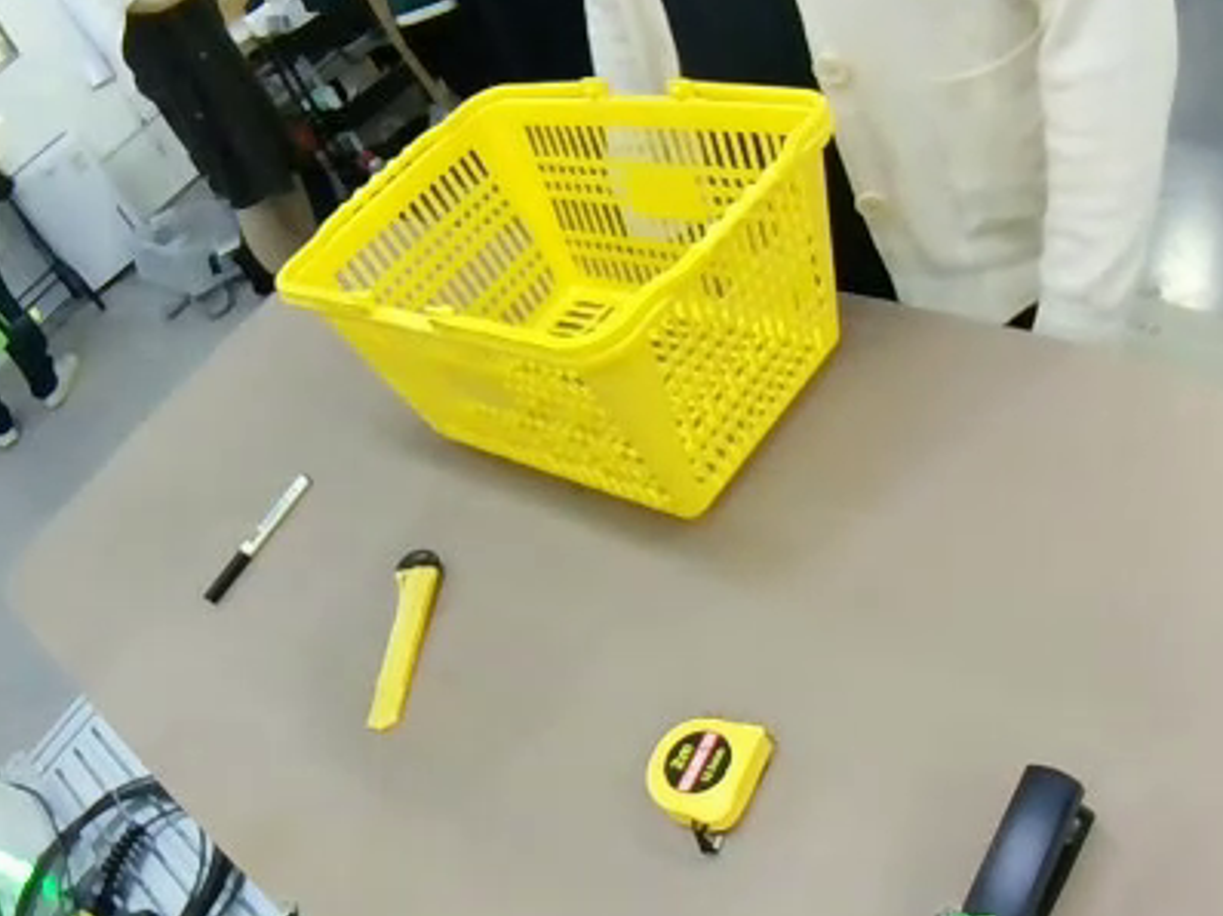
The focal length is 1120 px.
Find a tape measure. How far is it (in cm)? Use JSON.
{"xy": [708, 766], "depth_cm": 58.2}
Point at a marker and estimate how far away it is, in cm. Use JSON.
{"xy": [296, 490], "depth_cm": 104.5}
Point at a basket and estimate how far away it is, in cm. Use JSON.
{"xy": [585, 278], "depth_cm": 91.0}
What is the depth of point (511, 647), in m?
0.78
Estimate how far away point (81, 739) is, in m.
0.95
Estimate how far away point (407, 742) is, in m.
0.78
